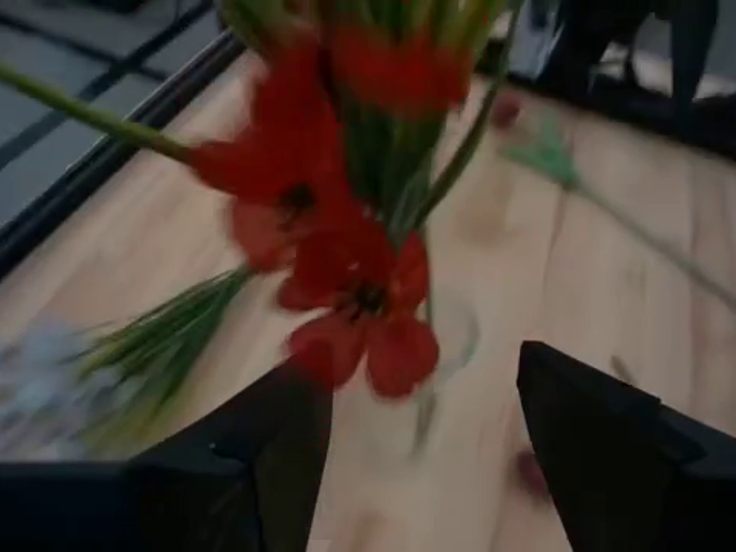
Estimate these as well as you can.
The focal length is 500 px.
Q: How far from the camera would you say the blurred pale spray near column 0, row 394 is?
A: Roughly 29.8 cm from the viewpoint.
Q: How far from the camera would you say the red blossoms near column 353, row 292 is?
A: Roughly 11.7 cm from the viewpoint.
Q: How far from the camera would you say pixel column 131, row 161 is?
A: Roughly 46.7 cm from the viewpoint.
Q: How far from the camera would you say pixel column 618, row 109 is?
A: Roughly 58.9 cm from the viewpoint.
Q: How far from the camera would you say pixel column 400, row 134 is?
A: Roughly 10.4 cm from the viewpoint.
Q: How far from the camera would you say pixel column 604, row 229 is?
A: Roughly 48.5 cm from the viewpoint.
